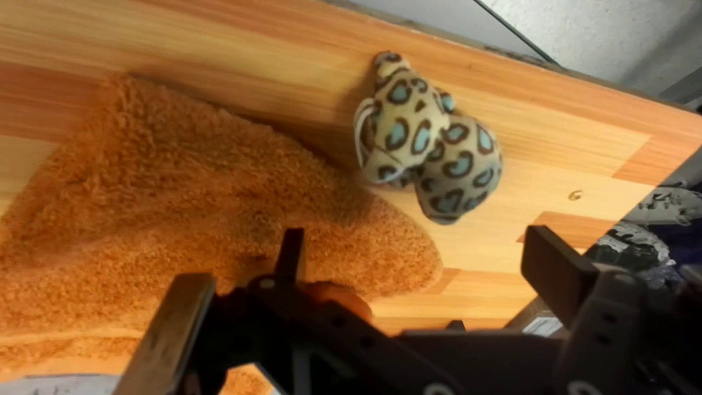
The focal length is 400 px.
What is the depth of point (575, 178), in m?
0.223
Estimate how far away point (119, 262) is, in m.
0.168
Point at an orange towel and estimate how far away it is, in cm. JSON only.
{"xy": [220, 197], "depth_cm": 16.4}
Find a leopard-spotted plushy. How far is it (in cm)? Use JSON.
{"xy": [403, 123], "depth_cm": 14.1}
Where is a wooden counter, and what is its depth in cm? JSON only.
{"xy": [548, 159], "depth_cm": 21.0}
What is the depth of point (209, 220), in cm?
16.8
